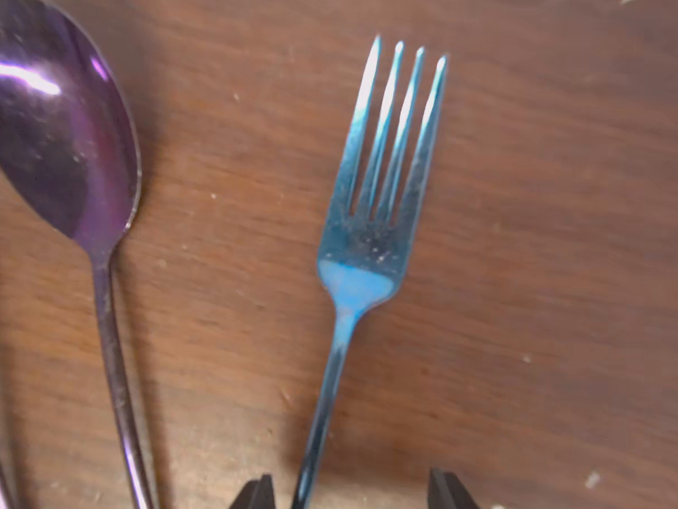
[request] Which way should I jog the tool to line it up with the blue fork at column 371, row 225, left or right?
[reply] Right.
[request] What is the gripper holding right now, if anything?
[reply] Nothing
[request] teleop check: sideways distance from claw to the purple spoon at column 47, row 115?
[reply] Left by 2.7 inches.
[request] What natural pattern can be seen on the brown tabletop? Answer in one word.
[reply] Woodgrain
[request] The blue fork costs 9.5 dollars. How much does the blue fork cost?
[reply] The blue fork costs 9.5 dollars.
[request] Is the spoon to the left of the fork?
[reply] Yes, the spoon is to the left of the fork.
